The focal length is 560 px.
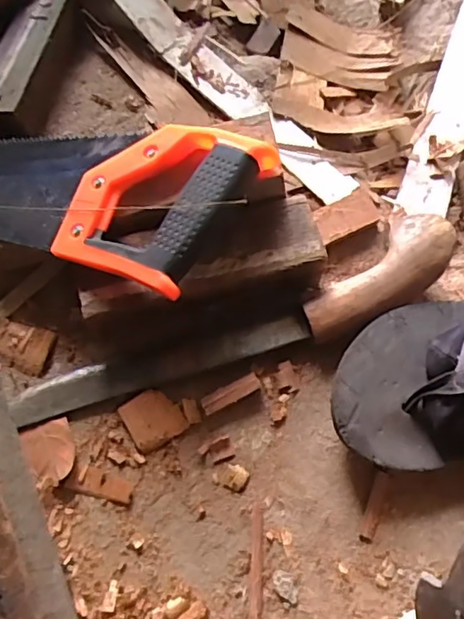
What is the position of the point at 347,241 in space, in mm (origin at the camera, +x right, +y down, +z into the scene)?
(94, -55, 448)

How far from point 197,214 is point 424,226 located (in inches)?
6.77

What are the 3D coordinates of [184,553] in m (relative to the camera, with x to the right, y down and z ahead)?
(-0.031, 0.160, 0.368)

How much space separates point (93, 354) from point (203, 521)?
5.66 inches

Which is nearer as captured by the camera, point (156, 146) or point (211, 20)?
point (156, 146)

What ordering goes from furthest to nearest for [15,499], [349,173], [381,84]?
[381,84] → [349,173] → [15,499]

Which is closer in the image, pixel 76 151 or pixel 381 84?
pixel 76 151

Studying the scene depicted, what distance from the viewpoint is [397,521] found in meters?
0.37

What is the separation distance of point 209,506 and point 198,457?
0.107 feet

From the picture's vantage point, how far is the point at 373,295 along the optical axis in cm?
39.5

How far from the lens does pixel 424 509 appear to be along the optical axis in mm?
368

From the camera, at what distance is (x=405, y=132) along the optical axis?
488 mm

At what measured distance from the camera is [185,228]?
363 mm

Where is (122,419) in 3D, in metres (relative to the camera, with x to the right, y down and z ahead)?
(-0.077, 0.078, 0.399)

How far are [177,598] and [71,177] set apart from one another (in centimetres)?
29.8

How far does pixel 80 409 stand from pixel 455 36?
0.51 m

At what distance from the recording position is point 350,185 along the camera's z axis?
46.7 centimetres

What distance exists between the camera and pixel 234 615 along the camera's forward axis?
35.3 centimetres

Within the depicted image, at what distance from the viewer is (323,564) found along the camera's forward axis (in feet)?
1.19

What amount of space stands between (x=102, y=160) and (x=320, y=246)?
0.564ft

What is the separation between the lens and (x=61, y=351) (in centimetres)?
42.1

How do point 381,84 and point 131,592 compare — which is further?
point 381,84

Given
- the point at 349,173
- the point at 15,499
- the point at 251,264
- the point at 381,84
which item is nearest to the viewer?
the point at 15,499
